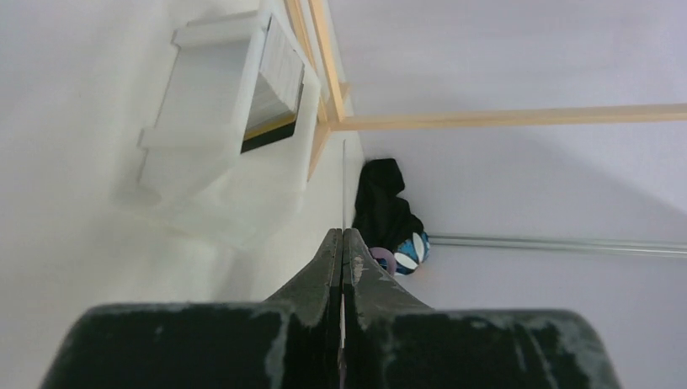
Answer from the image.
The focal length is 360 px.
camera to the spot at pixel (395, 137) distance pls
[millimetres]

Around 806 mm.

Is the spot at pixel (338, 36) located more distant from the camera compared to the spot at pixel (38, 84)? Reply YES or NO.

YES.

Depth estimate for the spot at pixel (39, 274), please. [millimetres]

Around 195 mm.

